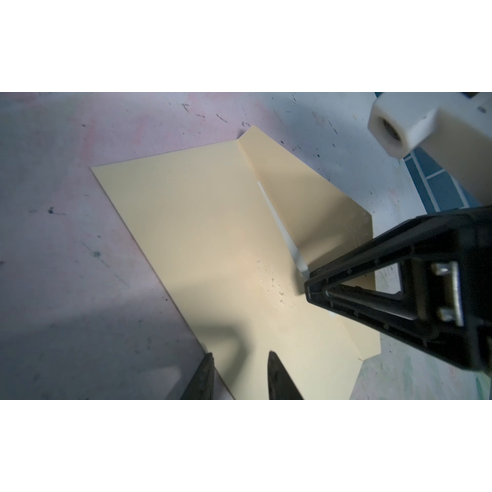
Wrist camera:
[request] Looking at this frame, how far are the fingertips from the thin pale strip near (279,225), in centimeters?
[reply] 10.3 centimeters
